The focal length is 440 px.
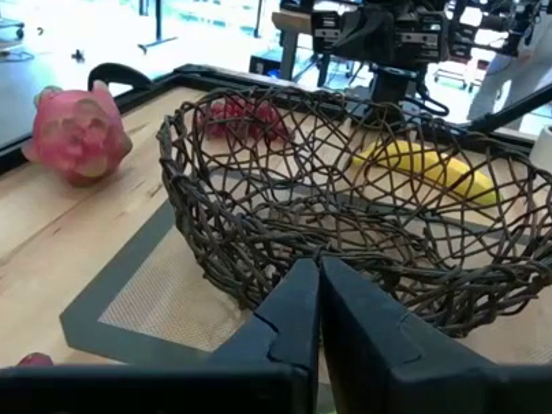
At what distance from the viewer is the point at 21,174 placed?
0.460 meters

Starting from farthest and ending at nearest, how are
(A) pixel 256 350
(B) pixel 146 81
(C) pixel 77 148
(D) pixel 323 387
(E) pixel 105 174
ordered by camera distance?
(B) pixel 146 81, (E) pixel 105 174, (C) pixel 77 148, (D) pixel 323 387, (A) pixel 256 350

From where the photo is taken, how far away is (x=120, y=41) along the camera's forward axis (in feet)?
12.454

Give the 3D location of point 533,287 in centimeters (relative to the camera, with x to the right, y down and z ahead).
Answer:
(15.1, 4.7, 25.8)

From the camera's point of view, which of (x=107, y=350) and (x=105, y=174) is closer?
(x=107, y=350)

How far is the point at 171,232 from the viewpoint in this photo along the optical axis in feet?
1.339

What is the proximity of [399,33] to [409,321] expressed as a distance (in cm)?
52.9

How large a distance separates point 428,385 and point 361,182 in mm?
511

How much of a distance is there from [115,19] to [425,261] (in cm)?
433.2

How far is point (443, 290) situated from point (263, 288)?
0.323 feet

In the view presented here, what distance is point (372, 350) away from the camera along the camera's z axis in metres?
0.065

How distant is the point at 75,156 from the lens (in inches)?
16.23

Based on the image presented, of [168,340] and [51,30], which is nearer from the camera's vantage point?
[168,340]

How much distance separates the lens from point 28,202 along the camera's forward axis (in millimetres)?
417

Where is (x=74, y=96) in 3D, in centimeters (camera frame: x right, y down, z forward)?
(-19.6, -10.8, 42.7)

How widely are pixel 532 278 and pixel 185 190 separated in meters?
0.215

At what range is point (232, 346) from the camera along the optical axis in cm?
6.5

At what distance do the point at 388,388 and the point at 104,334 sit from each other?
27.8cm

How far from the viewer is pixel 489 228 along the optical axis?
45.0 cm

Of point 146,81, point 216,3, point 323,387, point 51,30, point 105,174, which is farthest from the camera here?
point 51,30

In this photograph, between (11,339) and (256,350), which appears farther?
(11,339)

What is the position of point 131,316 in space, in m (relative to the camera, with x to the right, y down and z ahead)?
(-0.102, 0.077, 0.314)

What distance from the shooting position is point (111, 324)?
1.000 ft
